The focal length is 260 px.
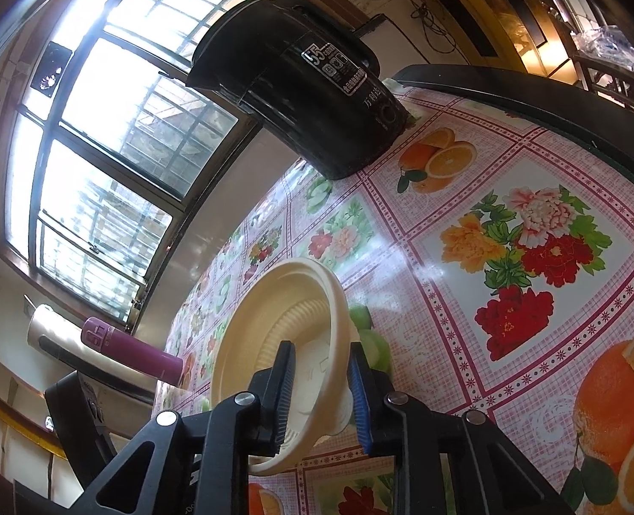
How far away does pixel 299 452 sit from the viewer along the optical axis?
0.091 metres

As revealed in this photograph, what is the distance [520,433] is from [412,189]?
19.0cm

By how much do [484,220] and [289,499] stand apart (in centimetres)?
22.6

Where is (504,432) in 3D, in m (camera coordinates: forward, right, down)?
(0.071, 0.080, 0.071)

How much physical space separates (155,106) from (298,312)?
4.847 feet

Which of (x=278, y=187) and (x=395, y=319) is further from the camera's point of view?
(x=278, y=187)

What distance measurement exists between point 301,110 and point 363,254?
6.68 inches

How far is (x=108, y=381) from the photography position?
133.3 cm

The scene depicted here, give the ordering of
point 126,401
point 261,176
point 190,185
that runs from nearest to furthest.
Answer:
point 261,176 → point 190,185 → point 126,401

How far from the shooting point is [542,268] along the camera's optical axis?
3.73 inches

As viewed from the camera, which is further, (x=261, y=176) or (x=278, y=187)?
(x=261, y=176)

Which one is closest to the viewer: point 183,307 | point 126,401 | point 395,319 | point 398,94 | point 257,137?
point 395,319

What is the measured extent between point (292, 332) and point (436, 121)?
0.817ft

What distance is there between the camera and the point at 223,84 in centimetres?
23.3

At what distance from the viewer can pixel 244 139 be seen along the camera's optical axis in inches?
40.71

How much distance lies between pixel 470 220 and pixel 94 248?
199.4 centimetres

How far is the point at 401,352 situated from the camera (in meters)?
0.136

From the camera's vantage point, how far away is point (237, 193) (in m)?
1.158

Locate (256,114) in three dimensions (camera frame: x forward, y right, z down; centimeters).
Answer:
(27.4, -7.1, -17.1)

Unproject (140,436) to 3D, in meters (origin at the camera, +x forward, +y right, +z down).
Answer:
(0.048, -0.050, 0.049)

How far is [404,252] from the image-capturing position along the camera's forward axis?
176mm

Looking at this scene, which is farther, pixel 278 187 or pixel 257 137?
pixel 257 137

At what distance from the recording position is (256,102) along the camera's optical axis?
0.824 ft
